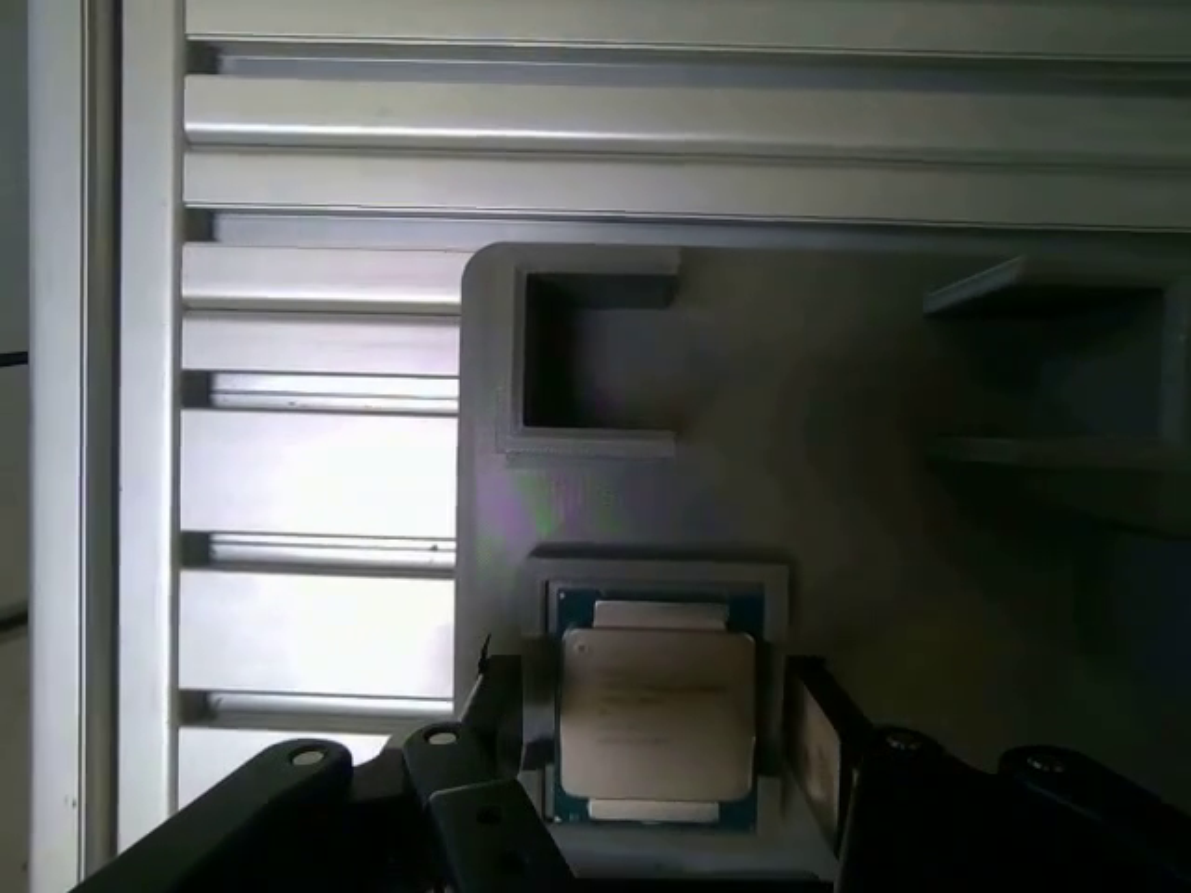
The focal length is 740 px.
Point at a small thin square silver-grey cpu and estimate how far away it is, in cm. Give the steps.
Pixel: (655, 706)
Edge pixels: (561, 715), (754, 715)
Size in pixels = 754 − 561 = 193 px
Physical size ≈ 4.2 cm
Depth = focal length × physical size ÷ size in pixels = 740 × 4.2 ÷ 193 = 16.1 cm
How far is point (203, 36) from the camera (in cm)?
17.5
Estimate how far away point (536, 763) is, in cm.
16.3
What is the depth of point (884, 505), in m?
0.170
